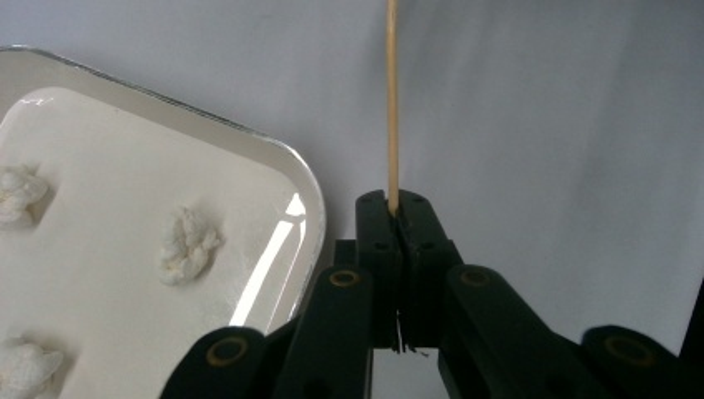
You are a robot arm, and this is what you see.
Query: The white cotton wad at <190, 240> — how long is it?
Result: My estimate is 2.6 centimeters.
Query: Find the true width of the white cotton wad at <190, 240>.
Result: About 1.6 centimeters across.
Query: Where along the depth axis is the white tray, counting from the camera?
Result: Roughly 14.2 centimeters.
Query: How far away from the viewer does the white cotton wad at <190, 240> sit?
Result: 12.7 centimeters, roughly.
